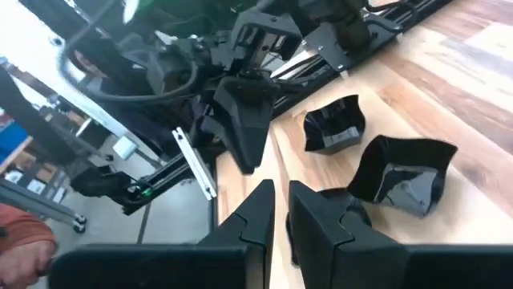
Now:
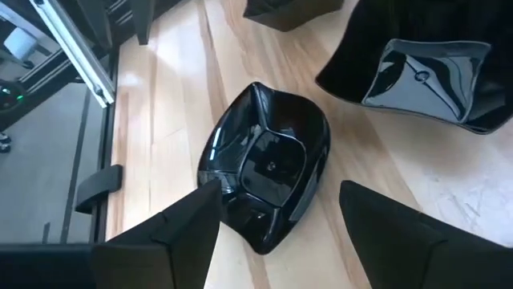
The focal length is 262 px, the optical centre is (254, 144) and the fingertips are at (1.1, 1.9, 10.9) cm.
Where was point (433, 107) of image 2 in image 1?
[410, 205]
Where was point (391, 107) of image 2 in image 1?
[386, 203]
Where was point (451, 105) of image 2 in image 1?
[419, 203]
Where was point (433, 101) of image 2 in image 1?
[409, 201]
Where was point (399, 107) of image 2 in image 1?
[390, 203]
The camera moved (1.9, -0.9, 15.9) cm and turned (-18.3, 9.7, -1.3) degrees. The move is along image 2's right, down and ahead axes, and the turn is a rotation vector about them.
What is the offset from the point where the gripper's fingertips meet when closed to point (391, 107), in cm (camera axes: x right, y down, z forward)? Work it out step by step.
Same point in image 1: (386, 203)
Lens distortion: small
With the camera's turn undone = (386, 203) rotated by (18.3, -9.7, 1.3) degrees = (332, 119)
Shift in x = 332 − 391 = -59 px
Pixels from centre = 332 − 254 = 78 px
Depth = (focal length × move right − pixels from centre × move ahead) / shift = (262 × 1.9 − 78 × 15.9) / (-59) = (497.8 − 1240.2) / (-59) = -742.4 / (-59) = 12.6 cm
Right of the camera = (x − centre x) × depth / focal length = (391 − 254) × 12.6 / 262 = 6.6 cm
Down from the camera = (y − centre y) × depth / focal length = (107 − 144) × 12.6 / 262 = -1.8 cm
Offset = (right, down, depth) − fingertips = (6.6, -1.8, 12.6) − (1.1, 1.9, 10.9) = (5.5, -3.7, 1.7) cm
Between the fingers? no
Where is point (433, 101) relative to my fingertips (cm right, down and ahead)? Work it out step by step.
Same point in image 1: (409, 201)
Lens distortion: small
With the camera's turn undone = (409, 201) rotated by (18.3, -9.7, 1.3) degrees = (351, 118)
Shift in x = 351 − 433 = -82 px
Pixels from centre = 351 − 254 = 97 px
Depth = (focal length × move right − pixels from centre × move ahead) / shift = (262 × 1.9 − 97 × 15.9) / (-82) = (497.8 − 1542.3) / (-82) = -1044.5 / (-82) = 12.7 cm
Right of the camera = (x − centre x) × depth / focal length = (433 − 254) × 12.7 / 262 = 8.7 cm
Down from the camera = (y − centre y) × depth / focal length = (101 − 144) × 12.7 / 262 = -2.1 cm
Offset = (right, down, depth) − fingertips = (8.7, -2.1, 12.7) − (1.1, 1.9, 10.9) = (7.6, -4.0, 1.8) cm
Between the fingers? no
